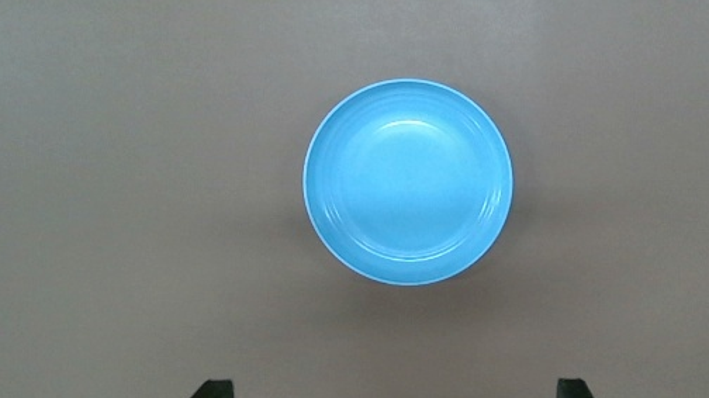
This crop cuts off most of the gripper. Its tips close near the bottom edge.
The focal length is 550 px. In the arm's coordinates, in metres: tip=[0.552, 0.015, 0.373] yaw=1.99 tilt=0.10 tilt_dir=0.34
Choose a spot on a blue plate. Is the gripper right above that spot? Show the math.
Blue plate: pixel (407, 175)
Spot straight below the gripper: (424, 177)
Error right in the picture ≈ -0.017 m
Error up in the picture ≈ 0.002 m
Picture right, in the arm's axes = (cos(yaw), sin(yaw)) = (cos(1.99), sin(1.99)) = (-0.407, 0.913)
Picture up, in the arm's axes = (-sin(yaw), cos(yaw)) = (-0.913, -0.407)
Move = error right × picture right + error up × picture up = -0.017 × (-0.407, 0.913) + 0.002 × (-0.913, -0.407) = (0.005, -0.016) m
Goal = tip + move = (0.552, 0.015) + (0.005, -0.016) = (0.557, -0.001) m
Distance to move = √(0.005² + (-0.016)²) = 0.017 m
Lined up (within 0.02 m)? 0.017 < 0.02, so yes
